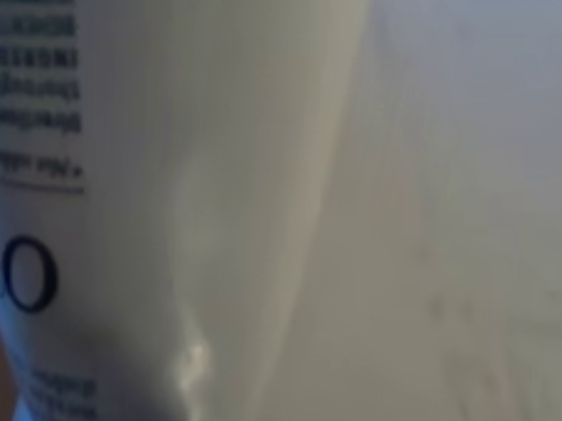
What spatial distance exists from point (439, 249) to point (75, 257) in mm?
222

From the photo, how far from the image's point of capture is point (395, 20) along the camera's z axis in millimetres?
201

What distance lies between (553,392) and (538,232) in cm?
10.3

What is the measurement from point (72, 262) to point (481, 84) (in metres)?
0.171

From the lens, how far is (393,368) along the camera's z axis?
1.123 ft

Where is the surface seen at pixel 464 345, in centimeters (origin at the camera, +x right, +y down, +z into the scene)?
(6.7, 5.0, 31.6)

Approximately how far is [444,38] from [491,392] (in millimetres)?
186

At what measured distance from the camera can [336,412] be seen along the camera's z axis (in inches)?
15.28

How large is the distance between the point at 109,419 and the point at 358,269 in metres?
0.231

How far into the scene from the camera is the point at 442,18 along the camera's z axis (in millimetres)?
198

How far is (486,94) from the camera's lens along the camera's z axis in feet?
0.706

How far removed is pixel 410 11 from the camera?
19.9 centimetres

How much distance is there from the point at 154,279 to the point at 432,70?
164mm

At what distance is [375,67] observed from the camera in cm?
21.4

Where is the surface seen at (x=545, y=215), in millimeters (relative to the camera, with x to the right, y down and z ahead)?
(76, 1, 248)

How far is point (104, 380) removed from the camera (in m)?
0.062

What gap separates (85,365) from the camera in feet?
0.204

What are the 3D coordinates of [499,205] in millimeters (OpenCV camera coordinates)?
(63, -2, 249)
